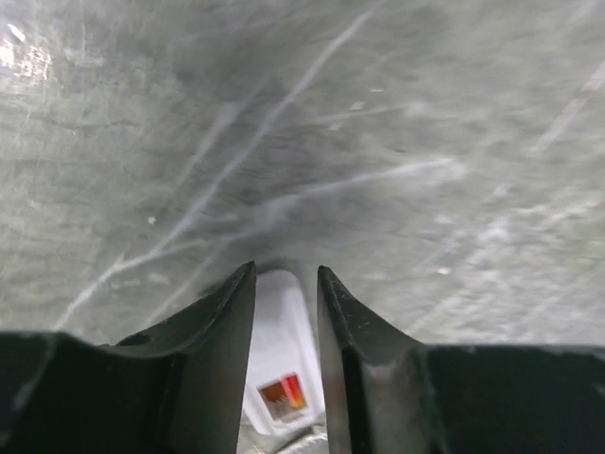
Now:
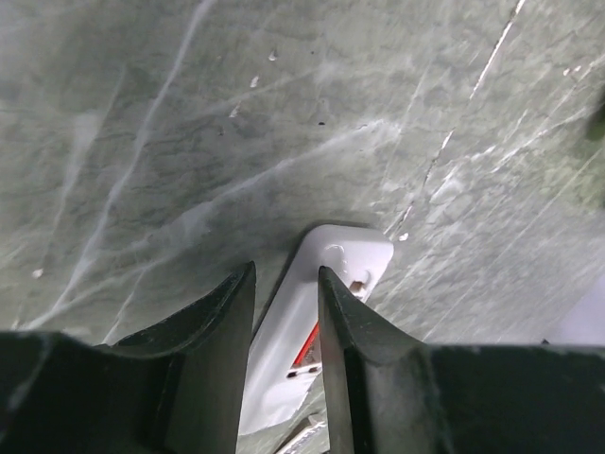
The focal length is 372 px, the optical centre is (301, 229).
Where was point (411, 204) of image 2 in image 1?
[456, 241]
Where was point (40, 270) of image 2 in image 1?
[153, 218]
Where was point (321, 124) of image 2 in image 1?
[400, 151]
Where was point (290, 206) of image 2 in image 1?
[355, 216]
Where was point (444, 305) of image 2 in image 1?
hidden
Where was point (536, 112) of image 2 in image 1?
[589, 182]
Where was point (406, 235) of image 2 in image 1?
[444, 269]
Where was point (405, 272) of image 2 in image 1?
[435, 305]
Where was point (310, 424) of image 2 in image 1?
[313, 433]
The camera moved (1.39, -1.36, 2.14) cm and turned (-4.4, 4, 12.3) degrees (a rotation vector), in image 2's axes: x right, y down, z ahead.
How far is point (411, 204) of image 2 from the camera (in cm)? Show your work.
Same point in image 1: (456, 241)
Lens distortion: small
With the camera's turn undone = (456, 241) rotated by (4.4, -4, -12.3) degrees = (423, 183)
Disparity in y = 183 − 204 = -21 px
Pixels from centre = 183 − 229 = -46 px
Depth = (focal length × move down − pixels from centre × move ahead) ÷ disparity = (372 × (-1.36) − (-46) × 2.14) ÷ (-21) = (-505.92 − (-98.44)) ÷ (-21) = -407.48 ÷ (-21) = 19.4 cm
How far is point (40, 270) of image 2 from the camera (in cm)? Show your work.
Same point in image 1: (153, 218)
Lens distortion: small
With the camera's turn undone = (153, 218) rotated by (4.4, -4, -12.3) degrees = (120, 224)
Disparity in x = 120 − 40 = 80 px
Pixels from centre = 120 − 301 = -181 px
Depth = (focal length × move right − pixels from centre × move ahead) ÷ disparity = (372 × 1.39 − (-181) × 2.14) ÷ 80 = (517.08 − (-387.34)) ÷ 80 = 904.42 ÷ 80 = 11.3 cm
